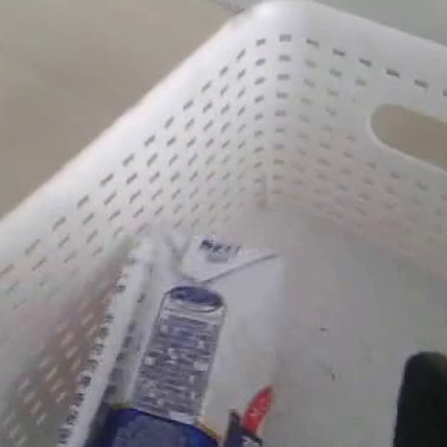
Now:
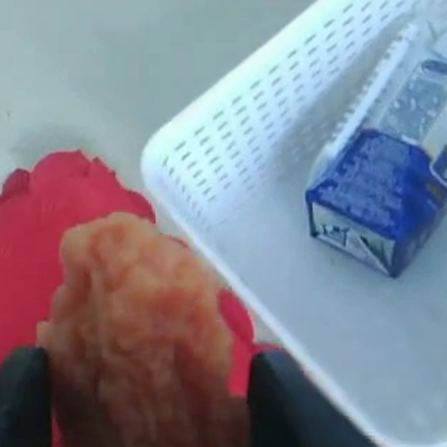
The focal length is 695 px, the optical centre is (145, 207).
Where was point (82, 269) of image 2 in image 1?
moved
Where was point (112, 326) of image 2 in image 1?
out of view
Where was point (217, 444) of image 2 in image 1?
moved
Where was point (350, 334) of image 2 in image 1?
out of view
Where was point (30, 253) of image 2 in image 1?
out of view
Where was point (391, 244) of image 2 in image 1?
out of view
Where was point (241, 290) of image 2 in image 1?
out of view
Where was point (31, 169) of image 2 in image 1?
out of view
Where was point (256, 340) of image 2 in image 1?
out of view
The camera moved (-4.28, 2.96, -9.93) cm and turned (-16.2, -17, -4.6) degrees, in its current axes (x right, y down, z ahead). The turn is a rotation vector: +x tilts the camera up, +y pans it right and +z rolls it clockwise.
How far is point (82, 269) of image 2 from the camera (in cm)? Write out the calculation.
In image 1: it moved, so can't triangulate
Depth ~ 11.6 cm
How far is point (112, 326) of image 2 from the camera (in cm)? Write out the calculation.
In image 1: out of view, so can't triangulate
Depth ~ 10.8 cm
